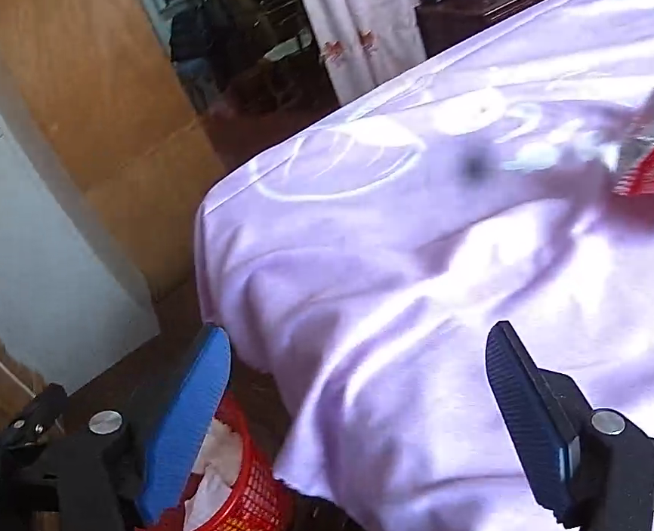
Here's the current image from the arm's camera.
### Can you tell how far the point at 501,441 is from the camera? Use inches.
6.8 inches

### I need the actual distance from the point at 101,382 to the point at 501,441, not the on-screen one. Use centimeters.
160.3 centimeters

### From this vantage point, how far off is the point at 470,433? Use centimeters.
18.2 centimeters

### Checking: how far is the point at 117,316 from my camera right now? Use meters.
1.455 meters

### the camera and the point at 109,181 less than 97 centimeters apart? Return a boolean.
False

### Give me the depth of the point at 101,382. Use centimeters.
147.6 centimeters

